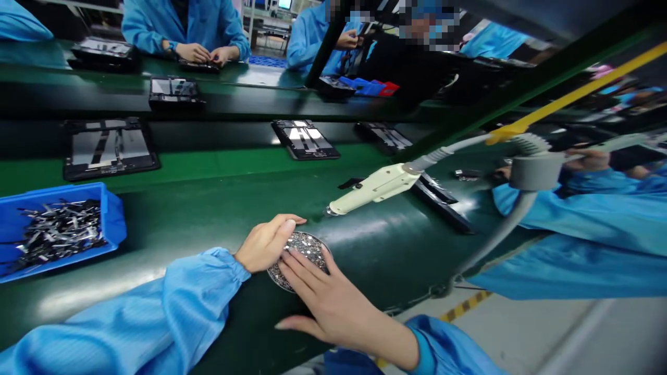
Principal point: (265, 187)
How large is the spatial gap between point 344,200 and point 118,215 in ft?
1.208

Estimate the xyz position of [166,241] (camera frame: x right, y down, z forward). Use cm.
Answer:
(-16.2, 11.8, 27.0)

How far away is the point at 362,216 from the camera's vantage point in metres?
0.373

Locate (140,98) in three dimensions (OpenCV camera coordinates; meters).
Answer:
(-0.374, -0.356, 0.493)

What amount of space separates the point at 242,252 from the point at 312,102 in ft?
3.158

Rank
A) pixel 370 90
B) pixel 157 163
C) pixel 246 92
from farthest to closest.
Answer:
pixel 370 90 > pixel 246 92 > pixel 157 163

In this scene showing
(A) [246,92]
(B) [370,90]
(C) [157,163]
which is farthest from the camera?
(B) [370,90]

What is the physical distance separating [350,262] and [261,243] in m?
0.188

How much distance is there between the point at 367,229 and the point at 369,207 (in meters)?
0.080

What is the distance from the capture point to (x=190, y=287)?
0.183m

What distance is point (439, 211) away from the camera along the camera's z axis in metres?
0.422

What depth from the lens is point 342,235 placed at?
0.330 meters

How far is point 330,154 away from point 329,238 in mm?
321

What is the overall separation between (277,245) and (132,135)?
478mm

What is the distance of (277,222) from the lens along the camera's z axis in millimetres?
249

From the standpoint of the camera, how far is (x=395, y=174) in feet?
0.627

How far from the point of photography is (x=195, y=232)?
284 mm

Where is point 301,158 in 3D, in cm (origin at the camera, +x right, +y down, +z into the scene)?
(10.1, -10.9, 46.0)

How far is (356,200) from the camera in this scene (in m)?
0.255

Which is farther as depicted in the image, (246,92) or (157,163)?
(246,92)

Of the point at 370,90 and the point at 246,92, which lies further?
the point at 370,90

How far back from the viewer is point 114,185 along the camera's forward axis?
1.047 ft
